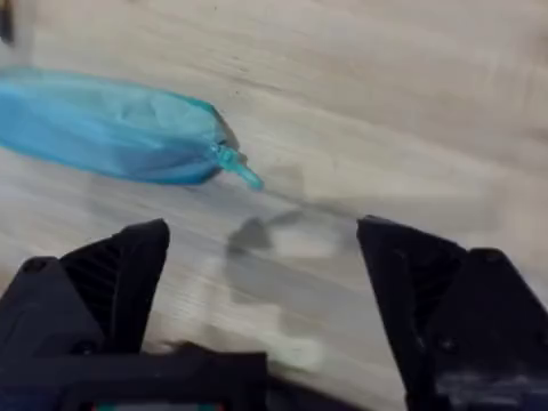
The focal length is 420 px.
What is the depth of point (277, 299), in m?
0.39
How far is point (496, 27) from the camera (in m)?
0.36
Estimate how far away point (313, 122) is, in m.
0.38
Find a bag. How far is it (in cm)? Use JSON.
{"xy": [117, 129], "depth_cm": 30.4}
